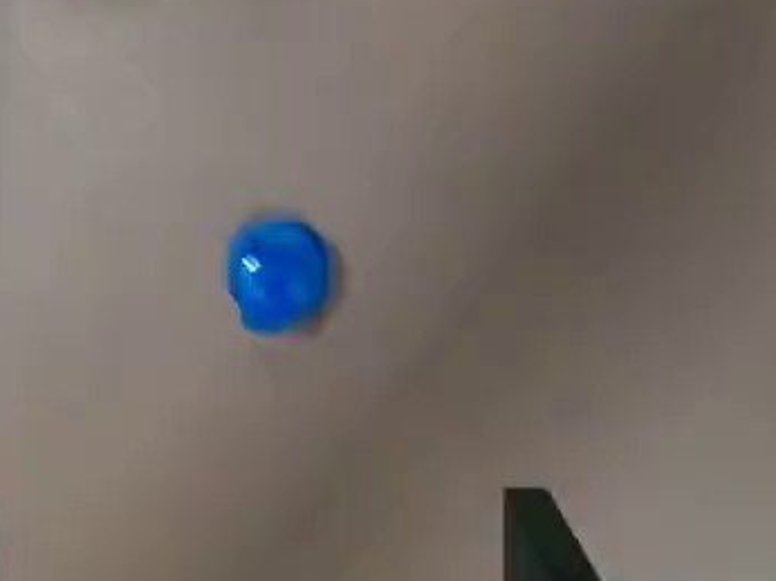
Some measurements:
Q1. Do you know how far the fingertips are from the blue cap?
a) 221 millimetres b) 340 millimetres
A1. b)

